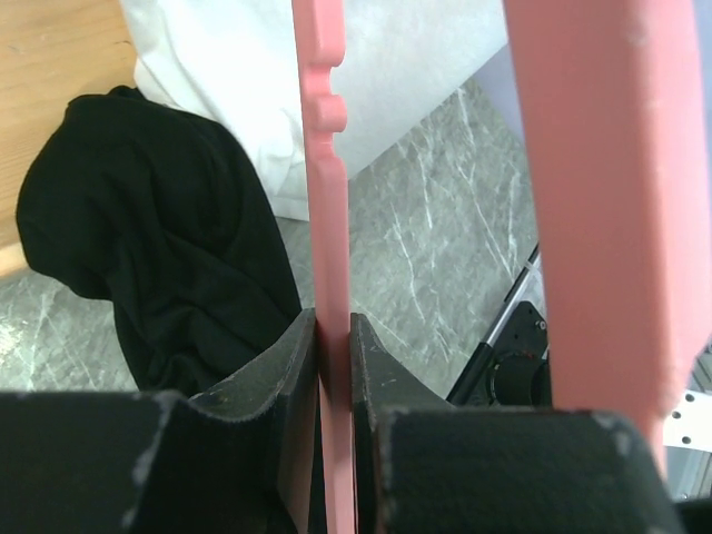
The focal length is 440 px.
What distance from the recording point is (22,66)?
0.997 feet

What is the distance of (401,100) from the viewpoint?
25.5 cm

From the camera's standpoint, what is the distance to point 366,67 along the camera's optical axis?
0.843 ft

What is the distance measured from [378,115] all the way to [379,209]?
18.4 cm

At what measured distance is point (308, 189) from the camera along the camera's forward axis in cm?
11.4

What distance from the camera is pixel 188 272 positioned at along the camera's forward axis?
31.1 cm

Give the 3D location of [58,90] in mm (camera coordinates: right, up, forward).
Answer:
(-216, 130, 313)

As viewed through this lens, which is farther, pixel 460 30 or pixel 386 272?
pixel 386 272

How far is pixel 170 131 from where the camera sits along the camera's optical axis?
27.7cm

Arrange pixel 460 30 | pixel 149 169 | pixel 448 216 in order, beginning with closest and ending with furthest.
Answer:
1. pixel 460 30
2. pixel 149 169
3. pixel 448 216

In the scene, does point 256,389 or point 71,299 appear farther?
point 71,299

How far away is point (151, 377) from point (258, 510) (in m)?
0.299

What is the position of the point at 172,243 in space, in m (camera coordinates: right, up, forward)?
(-0.122, 0.018, 0.291)

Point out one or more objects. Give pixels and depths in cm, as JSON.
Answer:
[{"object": "pink bar", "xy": [330, 223], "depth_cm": 11.3}]

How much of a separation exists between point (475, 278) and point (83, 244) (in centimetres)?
39.8

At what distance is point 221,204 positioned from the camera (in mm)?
305

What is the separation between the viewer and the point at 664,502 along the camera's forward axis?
30mm

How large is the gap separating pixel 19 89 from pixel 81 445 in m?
0.373
